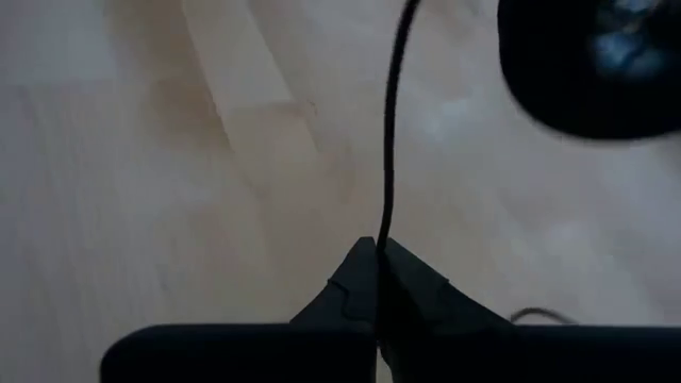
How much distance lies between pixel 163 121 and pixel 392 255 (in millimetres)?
144

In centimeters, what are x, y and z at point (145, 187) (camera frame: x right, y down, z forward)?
(-8.8, -0.2, 15.4)

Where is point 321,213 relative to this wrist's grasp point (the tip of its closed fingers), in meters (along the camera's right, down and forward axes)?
(-0.020, -0.009, 0.058)

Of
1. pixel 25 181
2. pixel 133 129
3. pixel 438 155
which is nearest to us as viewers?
pixel 25 181

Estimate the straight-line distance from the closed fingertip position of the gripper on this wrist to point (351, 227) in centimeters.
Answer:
5.8

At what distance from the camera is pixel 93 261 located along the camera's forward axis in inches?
5.27

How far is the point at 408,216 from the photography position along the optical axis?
178 mm

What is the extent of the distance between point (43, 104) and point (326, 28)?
0.569ft

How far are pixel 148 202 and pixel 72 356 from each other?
2.46 inches

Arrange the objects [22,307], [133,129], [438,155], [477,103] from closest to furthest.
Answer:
[22,307] → [133,129] → [438,155] → [477,103]

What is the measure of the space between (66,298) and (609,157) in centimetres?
31.8

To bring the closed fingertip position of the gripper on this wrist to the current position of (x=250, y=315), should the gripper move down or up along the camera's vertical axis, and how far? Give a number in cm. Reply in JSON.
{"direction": "down", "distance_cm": 3.0}

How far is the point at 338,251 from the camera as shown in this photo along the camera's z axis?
0.159 metres

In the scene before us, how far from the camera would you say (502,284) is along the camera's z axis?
0.169 m

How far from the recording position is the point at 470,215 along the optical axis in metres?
0.186

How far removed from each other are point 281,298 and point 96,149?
110mm

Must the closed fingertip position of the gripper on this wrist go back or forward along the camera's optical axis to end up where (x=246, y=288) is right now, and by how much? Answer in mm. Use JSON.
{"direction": "forward", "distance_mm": 32}

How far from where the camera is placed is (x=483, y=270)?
0.170 metres

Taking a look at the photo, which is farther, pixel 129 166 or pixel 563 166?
pixel 563 166

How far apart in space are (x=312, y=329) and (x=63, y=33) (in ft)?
0.788

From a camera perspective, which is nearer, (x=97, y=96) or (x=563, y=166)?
(x=97, y=96)

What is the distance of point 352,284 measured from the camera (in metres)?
0.072

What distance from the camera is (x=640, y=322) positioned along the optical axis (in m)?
0.174

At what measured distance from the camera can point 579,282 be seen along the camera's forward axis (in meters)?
0.179

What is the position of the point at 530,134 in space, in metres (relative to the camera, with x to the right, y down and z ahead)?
(0.129, -0.040, 0.235)

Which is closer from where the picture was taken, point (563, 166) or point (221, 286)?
point (221, 286)

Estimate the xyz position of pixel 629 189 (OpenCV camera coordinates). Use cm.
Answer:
(19.1, -0.2, 22.7)
